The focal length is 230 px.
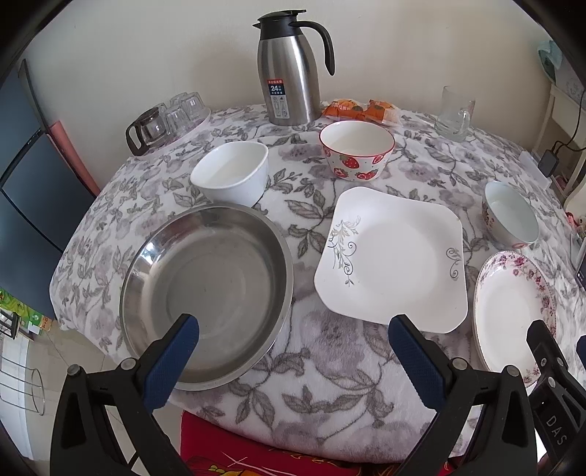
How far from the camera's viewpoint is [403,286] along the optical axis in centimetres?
22.5

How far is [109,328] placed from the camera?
0.811 ft

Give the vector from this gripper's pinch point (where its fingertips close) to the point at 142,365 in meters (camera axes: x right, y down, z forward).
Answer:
(-0.055, 0.008, -0.069)

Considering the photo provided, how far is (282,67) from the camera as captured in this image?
0.34 m

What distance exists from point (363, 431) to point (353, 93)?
2.299 ft

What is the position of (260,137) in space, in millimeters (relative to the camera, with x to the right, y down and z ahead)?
(-65, -238, 421)

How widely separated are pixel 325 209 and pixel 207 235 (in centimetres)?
17.1

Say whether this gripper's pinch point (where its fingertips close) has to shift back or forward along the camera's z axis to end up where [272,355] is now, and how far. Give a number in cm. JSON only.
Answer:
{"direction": "forward", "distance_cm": 8.2}

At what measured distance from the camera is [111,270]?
1.008 ft

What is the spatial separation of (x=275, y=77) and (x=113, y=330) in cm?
53.9

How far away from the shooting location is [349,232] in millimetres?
264

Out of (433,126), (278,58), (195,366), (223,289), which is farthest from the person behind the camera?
(433,126)

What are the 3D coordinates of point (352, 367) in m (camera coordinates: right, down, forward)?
(0.059, 0.113, 0.194)

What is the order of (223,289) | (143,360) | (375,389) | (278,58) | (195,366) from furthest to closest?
1. (278,58)
2. (223,289)
3. (195,366)
4. (375,389)
5. (143,360)

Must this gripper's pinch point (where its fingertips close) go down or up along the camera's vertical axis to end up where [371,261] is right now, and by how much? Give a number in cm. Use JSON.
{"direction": "up", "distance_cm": 2.3}

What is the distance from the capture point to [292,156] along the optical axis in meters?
0.38

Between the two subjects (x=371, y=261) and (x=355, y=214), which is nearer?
(x=371, y=261)

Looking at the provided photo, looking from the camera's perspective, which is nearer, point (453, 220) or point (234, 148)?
point (453, 220)

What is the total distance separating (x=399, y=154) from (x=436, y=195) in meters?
0.11

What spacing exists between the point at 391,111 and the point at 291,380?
50.6 centimetres

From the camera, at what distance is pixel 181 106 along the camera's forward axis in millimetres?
459

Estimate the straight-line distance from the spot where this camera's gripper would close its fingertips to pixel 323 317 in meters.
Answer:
0.11

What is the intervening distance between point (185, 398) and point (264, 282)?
0.554ft

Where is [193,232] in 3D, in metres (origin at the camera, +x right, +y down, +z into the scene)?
(-0.144, -0.028, 0.305)

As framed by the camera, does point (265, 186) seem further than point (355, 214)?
Yes

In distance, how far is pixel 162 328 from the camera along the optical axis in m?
0.24

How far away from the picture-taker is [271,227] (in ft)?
0.84
